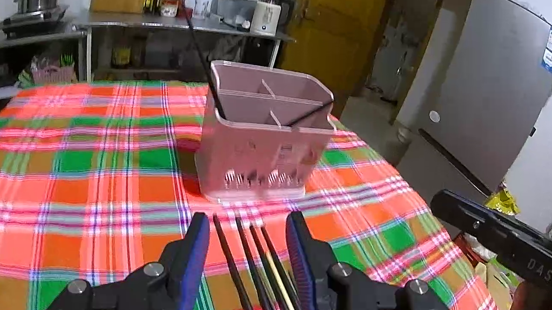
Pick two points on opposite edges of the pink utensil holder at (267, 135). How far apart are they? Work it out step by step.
Real size ≈ 16.9 cm
Opposite edges: (257, 197), (276, 69)
Size in the image = sqrt((276 - 257)^2 + (197 - 69)^2) = 129 px
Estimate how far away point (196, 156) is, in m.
0.36
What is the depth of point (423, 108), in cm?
244.2
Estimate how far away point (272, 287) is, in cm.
23.4
